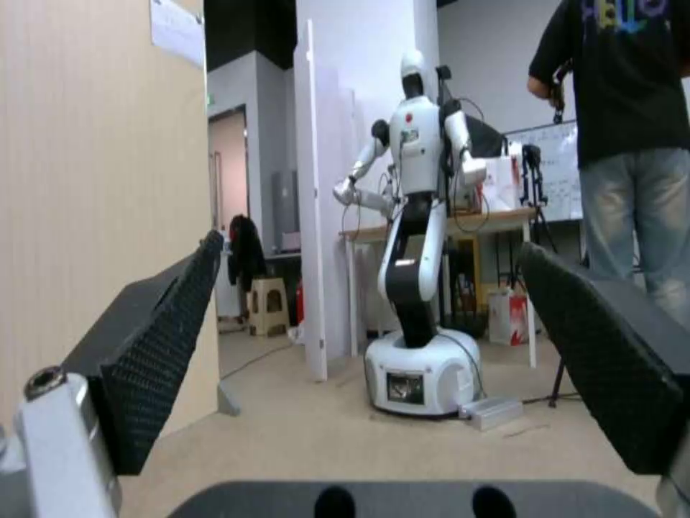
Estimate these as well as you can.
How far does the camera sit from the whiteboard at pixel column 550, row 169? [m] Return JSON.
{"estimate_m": 3.94}
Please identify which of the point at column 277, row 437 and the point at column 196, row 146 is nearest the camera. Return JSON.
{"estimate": "point at column 277, row 437"}
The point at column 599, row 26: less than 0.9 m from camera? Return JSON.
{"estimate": false}
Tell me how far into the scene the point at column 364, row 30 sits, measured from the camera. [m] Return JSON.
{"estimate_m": 3.22}
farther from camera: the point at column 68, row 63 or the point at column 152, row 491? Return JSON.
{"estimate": "point at column 68, row 63"}
